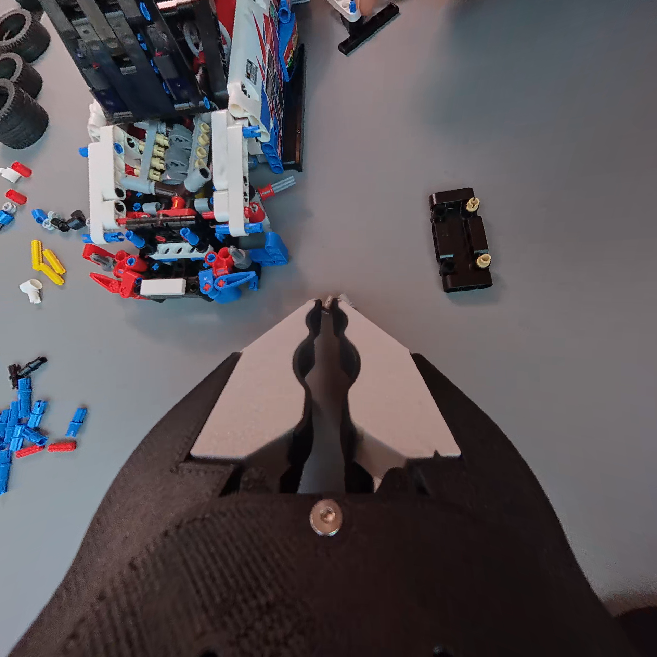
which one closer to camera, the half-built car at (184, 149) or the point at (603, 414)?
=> The point at (603, 414), by the look of it.
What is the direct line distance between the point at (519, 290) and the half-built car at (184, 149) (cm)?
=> Just about 19.9 cm.
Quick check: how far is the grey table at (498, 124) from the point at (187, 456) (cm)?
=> They're about 22.4 cm apart.
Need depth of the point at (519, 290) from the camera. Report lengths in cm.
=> Roughly 14.2 cm from the viewpoint.
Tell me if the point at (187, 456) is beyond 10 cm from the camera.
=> nope
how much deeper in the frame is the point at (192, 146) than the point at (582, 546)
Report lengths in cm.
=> The point at (192, 146) is farther by 3.3 cm.
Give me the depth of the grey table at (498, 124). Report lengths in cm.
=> It's roughly 16.3 cm from the lens.
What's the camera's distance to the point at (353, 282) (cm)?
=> Roughly 15.7 cm.
